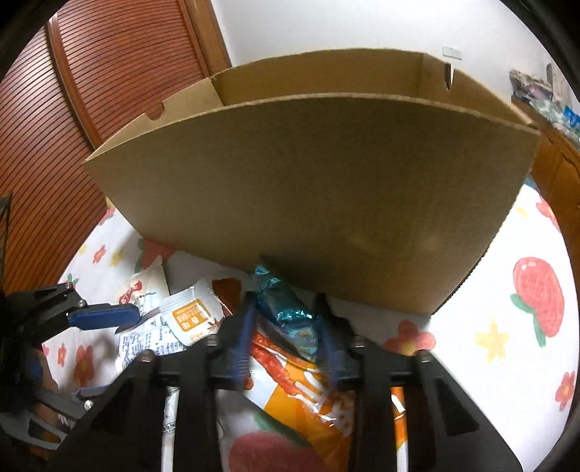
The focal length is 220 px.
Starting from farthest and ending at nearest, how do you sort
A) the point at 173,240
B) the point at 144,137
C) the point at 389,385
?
the point at 173,240, the point at 144,137, the point at 389,385

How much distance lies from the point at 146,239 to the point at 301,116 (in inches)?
9.93

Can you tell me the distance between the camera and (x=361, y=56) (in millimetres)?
181

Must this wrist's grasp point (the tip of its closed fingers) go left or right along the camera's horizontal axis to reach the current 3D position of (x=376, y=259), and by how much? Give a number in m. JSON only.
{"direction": "right", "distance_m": 0.037}

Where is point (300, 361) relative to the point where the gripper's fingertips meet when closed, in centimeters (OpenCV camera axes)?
(0.7, 2.4, -3.0)

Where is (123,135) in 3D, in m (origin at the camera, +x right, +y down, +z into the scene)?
(-0.180, -0.118, 0.182)

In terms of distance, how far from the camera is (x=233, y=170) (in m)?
0.077

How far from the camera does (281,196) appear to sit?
7.9 cm

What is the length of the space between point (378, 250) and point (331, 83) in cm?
24.4

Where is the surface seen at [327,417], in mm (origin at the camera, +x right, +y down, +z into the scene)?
(20, 82, 78)

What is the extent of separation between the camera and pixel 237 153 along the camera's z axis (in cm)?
6.9

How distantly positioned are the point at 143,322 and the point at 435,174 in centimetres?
18.7

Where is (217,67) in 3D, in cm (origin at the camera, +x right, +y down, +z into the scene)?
(-60.1, -155.1, 150.0)

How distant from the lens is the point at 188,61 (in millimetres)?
777

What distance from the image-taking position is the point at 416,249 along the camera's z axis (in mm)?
72

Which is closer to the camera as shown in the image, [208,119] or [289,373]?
[208,119]

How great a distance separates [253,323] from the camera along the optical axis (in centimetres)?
10.2

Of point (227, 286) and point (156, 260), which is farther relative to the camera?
point (156, 260)

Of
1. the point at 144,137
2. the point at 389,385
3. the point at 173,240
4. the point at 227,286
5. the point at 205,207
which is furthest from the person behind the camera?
the point at 173,240

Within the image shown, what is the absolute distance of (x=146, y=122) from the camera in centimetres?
20.3

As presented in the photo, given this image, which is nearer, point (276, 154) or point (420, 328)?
point (276, 154)

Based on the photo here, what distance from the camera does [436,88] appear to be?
0.112m

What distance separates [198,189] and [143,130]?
7.76 inches

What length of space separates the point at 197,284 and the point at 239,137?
0.111m

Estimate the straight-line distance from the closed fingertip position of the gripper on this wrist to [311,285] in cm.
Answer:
1.9

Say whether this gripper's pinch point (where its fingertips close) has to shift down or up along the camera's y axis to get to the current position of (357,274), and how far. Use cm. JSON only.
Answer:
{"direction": "up", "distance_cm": 2.0}
